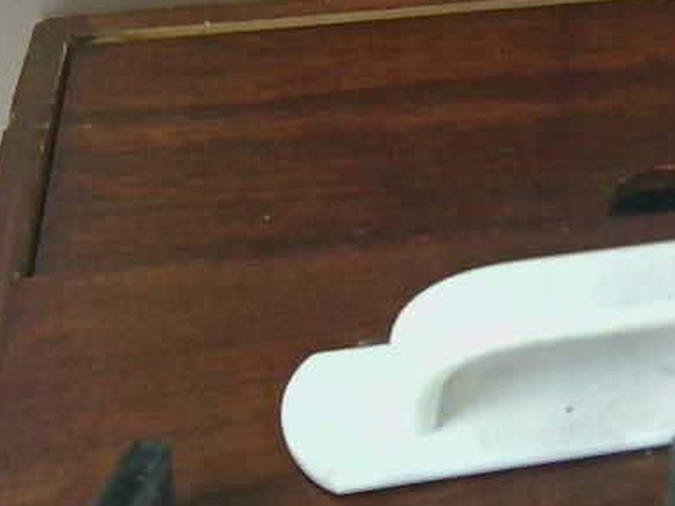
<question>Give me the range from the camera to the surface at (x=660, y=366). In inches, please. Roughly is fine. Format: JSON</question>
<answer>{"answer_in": 6}</answer>
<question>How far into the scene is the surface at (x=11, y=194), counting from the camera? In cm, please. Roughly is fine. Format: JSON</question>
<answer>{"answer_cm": 21}</answer>
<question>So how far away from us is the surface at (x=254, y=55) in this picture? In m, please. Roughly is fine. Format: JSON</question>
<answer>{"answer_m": 0.25}</answer>
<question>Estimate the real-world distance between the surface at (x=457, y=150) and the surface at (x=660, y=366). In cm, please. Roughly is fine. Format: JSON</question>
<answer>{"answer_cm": 8}</answer>
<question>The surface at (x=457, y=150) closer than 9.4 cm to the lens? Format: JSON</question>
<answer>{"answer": false}</answer>
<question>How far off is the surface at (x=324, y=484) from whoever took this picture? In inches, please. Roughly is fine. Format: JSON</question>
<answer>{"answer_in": 6}</answer>
